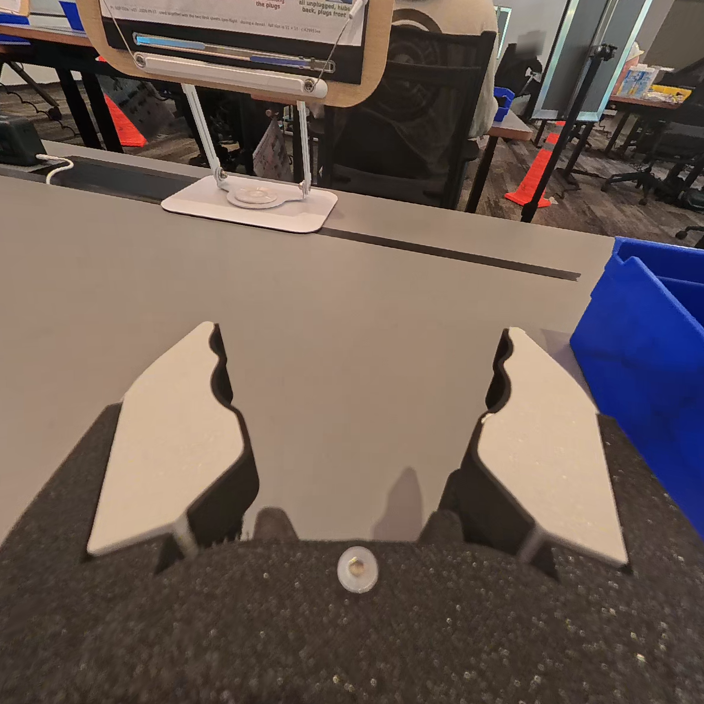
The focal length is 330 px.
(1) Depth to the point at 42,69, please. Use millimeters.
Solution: Its depth is about 3884 millimeters.
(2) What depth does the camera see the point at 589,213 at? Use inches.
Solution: 111.3 inches, roughly.
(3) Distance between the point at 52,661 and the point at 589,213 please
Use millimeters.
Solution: Looks like 3749 millimeters.
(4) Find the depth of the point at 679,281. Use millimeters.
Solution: The point at 679,281 sits about 263 millimeters away.
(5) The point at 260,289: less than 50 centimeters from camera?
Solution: Yes
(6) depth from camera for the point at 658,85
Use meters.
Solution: Its depth is about 3.251 meters.
